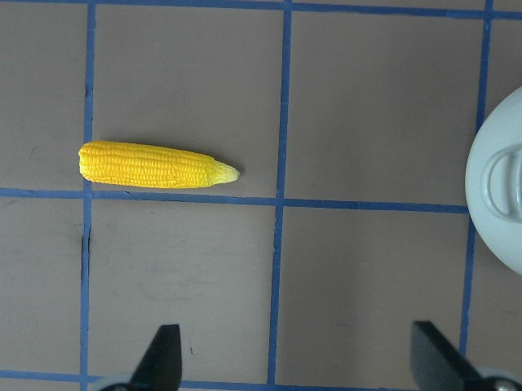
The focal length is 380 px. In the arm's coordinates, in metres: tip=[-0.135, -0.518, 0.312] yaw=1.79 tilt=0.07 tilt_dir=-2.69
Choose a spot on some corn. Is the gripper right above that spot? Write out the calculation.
Corn: pixel (108, 162)
Going straight down, the gripper lands at: (277, 233)
Offset right in the image ≈ -0.190 m
Offset up in the image ≈ 0.089 m
Image right, in the arm's axes = (cos(yaw), sin(yaw)) = (cos(1.79), sin(1.79)) = (-0.217, 0.976)
Image up, in the arm's axes = (-sin(yaw), cos(yaw)) = (-0.976, -0.217)
Move = offset right · image right + offset up · image up = -0.190 · (-0.217, 0.976) + 0.089 · (-0.976, -0.217) = (-0.046, -0.205) m
Target = tip + move = (-0.135, -0.518) + (-0.046, -0.205) = (-0.181, -0.723) m
Length of the move = √((-0.046)² + (-0.205)²) = 0.210 m
Lined up (within 0.02 m)? 0.210 ≥ 0.02, so no
